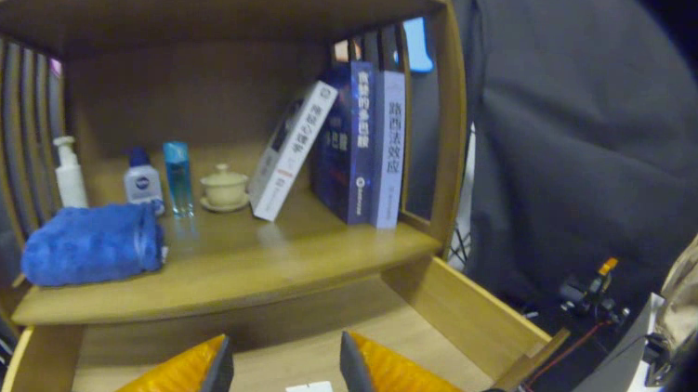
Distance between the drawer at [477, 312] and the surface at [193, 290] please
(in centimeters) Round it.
approx. 31 cm
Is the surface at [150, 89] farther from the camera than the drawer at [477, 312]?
yes
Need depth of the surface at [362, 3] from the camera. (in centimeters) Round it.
approx. 35 cm
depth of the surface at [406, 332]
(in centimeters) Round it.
approx. 35 cm
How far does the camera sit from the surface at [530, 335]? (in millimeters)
approx. 235 mm
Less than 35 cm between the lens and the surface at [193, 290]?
yes
